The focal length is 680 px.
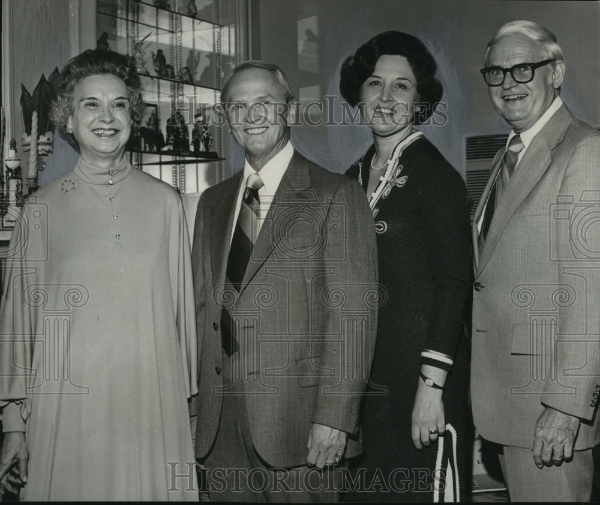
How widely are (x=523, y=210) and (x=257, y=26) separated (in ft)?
4.96

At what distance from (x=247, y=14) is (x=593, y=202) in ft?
5.70

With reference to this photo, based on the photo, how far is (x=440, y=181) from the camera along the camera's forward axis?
2410 mm

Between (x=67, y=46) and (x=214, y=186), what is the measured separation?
3.52 ft

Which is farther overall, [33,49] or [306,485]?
[33,49]

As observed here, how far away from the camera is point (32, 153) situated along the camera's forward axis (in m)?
3.07

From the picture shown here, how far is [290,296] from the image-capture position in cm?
243

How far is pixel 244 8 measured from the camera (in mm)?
3141

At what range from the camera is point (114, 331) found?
2498 mm

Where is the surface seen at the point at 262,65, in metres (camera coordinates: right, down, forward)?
(-0.14, -0.68, 2.46)

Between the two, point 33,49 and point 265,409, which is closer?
point 265,409

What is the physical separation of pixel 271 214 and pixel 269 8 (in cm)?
118

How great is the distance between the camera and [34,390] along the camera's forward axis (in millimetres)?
2492

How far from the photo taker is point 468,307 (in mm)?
2633

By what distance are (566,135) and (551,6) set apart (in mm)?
871

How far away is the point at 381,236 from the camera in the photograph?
8.14ft

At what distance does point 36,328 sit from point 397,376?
1.36 metres

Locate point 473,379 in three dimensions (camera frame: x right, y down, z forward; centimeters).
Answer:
(65, 48, 253)

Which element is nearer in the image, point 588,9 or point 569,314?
point 569,314

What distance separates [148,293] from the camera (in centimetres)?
249

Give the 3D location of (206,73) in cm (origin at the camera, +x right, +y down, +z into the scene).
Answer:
(-45, -85, 323)
